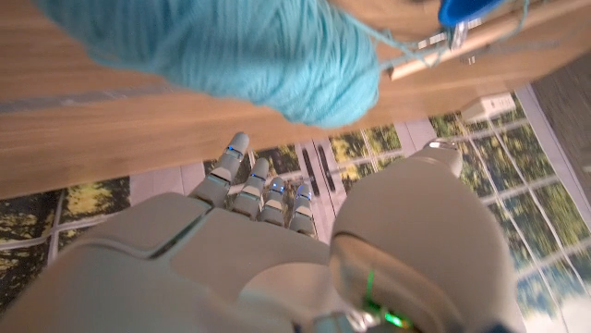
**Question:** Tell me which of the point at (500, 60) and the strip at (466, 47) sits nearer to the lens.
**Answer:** The strip at (466, 47).

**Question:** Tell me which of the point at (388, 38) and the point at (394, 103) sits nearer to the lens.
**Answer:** The point at (388, 38).

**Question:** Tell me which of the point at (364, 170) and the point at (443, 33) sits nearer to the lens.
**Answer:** The point at (443, 33).

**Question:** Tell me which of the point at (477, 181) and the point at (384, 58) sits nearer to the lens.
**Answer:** The point at (384, 58).

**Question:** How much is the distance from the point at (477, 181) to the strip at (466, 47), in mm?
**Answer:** 493 millimetres.

